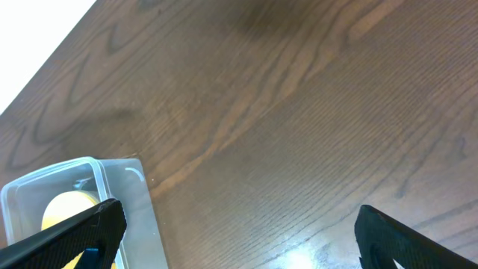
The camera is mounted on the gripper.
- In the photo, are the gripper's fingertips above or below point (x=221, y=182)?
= below
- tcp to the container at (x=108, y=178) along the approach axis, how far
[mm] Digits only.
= 181
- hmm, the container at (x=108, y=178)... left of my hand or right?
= left
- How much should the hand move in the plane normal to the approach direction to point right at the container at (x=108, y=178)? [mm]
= 163 to the left, 107 down
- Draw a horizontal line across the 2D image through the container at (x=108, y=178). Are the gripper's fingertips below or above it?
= below
